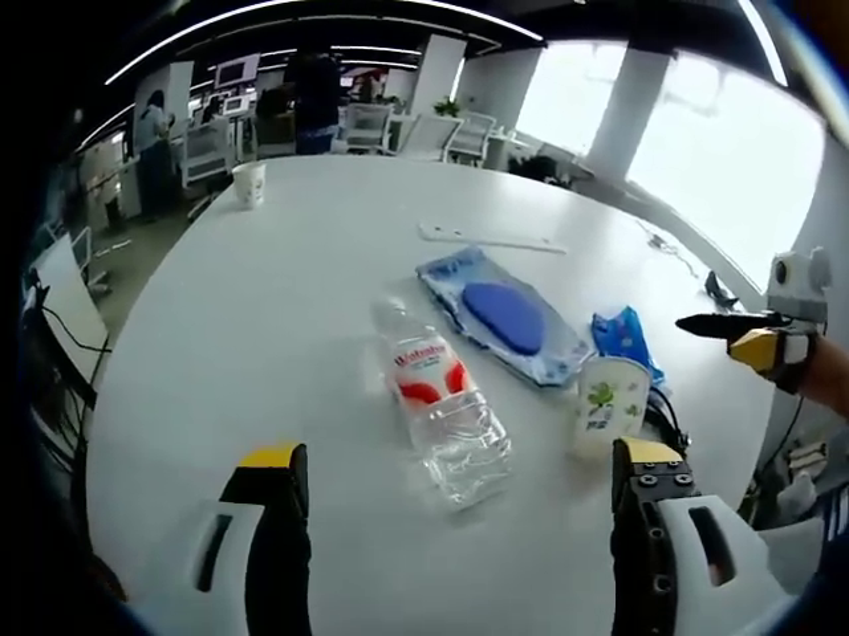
1. To place the blue packet at the flat white strip, which direction across the image would it travel, left or right?
[1] right
[2] left
[2] left
2. Is the blue disc to the right of the paper cup or to the left of it, in the image?
[1] left
[2] right
[2] right
3. Quick one: is the small white carton at (609,406) farther from the lens than the blue disc, or closer?
[1] closer
[2] farther
[1] closer
